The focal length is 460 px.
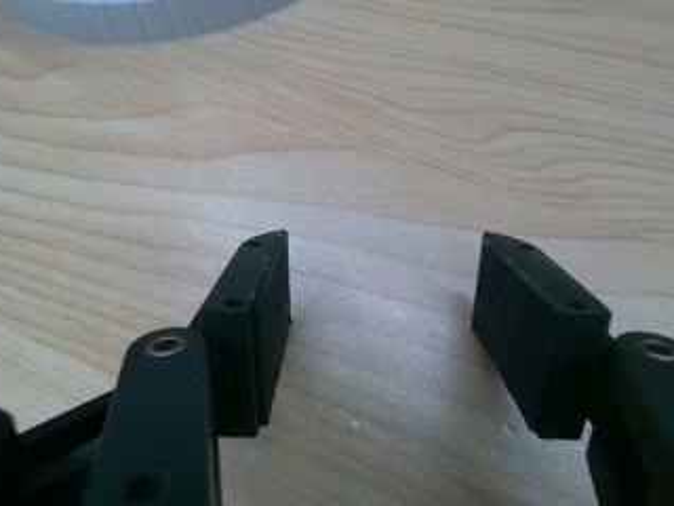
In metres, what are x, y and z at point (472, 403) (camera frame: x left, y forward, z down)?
(-0.030, 0.100, 0.033)

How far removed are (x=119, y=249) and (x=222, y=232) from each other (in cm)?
2.8

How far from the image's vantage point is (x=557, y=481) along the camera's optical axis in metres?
0.092

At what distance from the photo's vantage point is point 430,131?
0.459 feet

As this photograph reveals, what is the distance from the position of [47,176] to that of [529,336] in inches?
5.48

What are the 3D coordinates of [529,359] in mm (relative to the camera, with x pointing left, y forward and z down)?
(-32, 74, 17)

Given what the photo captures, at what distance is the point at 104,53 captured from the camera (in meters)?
0.166

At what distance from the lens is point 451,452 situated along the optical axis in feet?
0.313

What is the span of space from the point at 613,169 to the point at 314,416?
0.108 m

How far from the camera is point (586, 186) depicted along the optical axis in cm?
12.7

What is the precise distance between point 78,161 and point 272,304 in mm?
97

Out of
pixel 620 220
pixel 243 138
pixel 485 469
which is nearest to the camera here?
pixel 485 469

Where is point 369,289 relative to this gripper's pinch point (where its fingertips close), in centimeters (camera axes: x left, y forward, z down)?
(0.3, 0.2, 0.3)

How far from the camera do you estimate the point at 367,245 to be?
121 millimetres

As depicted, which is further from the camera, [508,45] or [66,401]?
[508,45]

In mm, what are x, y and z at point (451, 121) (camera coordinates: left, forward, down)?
(-36, 142, -41)

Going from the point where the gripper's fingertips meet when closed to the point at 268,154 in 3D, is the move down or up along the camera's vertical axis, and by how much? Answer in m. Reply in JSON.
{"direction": "up", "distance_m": 0.036}

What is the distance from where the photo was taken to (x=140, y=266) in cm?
12.1

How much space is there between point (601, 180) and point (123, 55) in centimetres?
16.4

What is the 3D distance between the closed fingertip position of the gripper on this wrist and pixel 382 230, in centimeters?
1.6

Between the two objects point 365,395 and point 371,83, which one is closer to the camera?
point 365,395

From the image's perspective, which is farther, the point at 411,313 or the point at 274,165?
the point at 274,165

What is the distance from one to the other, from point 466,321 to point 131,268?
0.284 feet

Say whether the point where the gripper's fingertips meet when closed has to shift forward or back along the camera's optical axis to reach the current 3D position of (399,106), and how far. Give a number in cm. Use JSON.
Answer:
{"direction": "forward", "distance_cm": 3.4}

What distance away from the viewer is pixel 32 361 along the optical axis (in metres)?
0.110

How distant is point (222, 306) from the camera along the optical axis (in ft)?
0.226

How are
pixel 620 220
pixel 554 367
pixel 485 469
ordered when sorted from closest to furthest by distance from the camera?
pixel 554 367, pixel 485 469, pixel 620 220
